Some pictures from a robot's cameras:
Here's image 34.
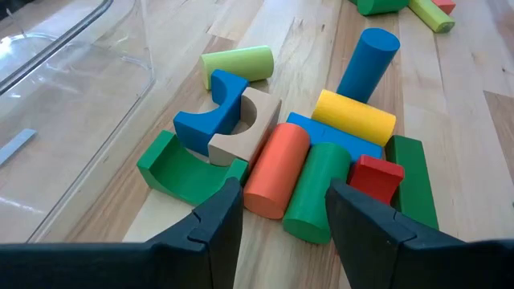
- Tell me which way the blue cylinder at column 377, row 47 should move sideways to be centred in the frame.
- Left.
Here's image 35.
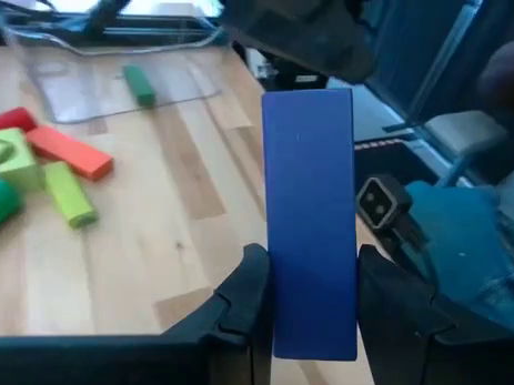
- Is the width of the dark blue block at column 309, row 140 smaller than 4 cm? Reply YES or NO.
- YES.
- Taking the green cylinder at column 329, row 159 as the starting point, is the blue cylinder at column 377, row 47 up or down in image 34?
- Up.
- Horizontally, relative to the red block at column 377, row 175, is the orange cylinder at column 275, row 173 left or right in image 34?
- Left.
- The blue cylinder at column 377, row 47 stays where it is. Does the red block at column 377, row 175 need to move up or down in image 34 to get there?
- Up.
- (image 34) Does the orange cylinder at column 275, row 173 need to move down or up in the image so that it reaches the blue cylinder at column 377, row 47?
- Up.
